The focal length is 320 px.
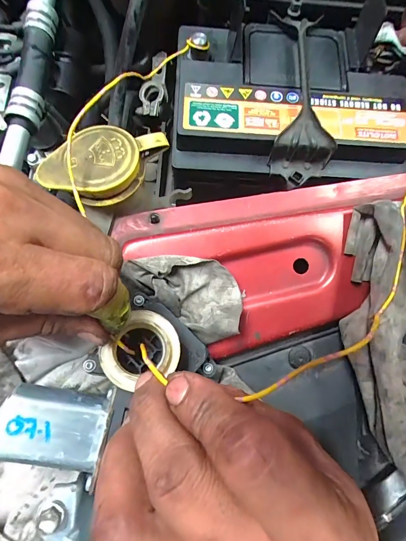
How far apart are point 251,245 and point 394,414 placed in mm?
135

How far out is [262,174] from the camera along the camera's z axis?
298 mm

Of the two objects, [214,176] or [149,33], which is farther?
[149,33]

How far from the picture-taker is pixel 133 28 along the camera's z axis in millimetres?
318

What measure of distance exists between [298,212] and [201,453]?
0.595 ft

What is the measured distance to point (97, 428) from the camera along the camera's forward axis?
6.83 inches

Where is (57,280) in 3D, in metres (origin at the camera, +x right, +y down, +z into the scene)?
(-0.053, 0.004, 0.117)

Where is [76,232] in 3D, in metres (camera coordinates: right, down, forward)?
(-0.053, -0.016, 0.135)

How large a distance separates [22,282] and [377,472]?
0.791 ft

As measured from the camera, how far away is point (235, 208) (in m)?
0.245

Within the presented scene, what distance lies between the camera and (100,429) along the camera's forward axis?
174 millimetres

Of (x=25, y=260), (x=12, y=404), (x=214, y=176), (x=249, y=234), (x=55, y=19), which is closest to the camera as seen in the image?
(x=25, y=260)

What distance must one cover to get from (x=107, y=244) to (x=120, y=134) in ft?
0.380

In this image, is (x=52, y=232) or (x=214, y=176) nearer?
(x=52, y=232)

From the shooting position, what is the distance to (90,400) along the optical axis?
0.591ft

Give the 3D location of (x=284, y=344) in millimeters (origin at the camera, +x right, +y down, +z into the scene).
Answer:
(62, 56, 244)

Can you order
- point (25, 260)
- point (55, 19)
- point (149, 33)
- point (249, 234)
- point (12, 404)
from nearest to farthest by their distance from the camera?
1. point (25, 260)
2. point (12, 404)
3. point (249, 234)
4. point (55, 19)
5. point (149, 33)

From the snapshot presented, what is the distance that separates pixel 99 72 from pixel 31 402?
59.0 centimetres

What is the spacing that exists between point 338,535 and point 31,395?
15.5 cm

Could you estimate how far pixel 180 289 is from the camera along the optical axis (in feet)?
0.758

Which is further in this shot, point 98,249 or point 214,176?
point 214,176

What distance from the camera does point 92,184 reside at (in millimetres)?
211

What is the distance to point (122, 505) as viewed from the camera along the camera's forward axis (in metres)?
0.103
